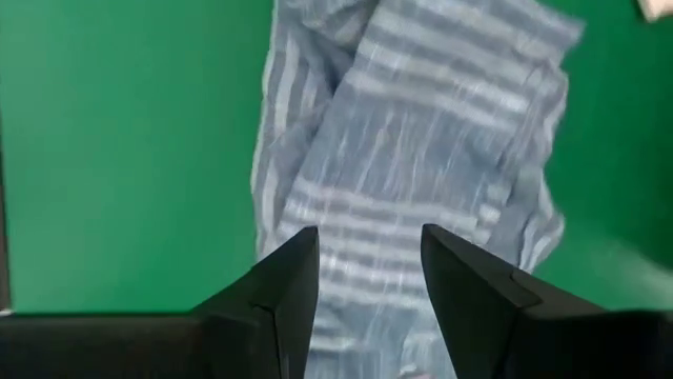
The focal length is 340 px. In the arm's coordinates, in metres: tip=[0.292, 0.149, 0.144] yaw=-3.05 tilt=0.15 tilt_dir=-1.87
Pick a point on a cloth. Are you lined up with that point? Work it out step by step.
Cloth: pixel (416, 84)
Spot straight below the gripper: (343, 182)
Error right in the picture ~ 0.043 m
Error up in the picture ~ 0.059 m
Picture right, in the arm's axes = (cos(yaw), sin(yaw)) = (cos(-3.05), sin(-3.05)) = (-0.996, -0.091)
Picture up, in the arm's axes = (-sin(yaw), cos(yaw)) = (0.091, -0.996)
Move = error right * picture right + error up * picture up = 0.043 * (-0.996, -0.091) + 0.059 * (0.091, -0.996) = (-0.037, -0.063) m
New position = tip + move = (0.292, 0.149) + (-0.037, -0.063) = (0.255, 0.086) m
Distance to move = sqrt((-0.037)**2 + (-0.063)**2) = 0.073 m
Lined up (within 0.02 m)? 0.073 >= 0.02, so no
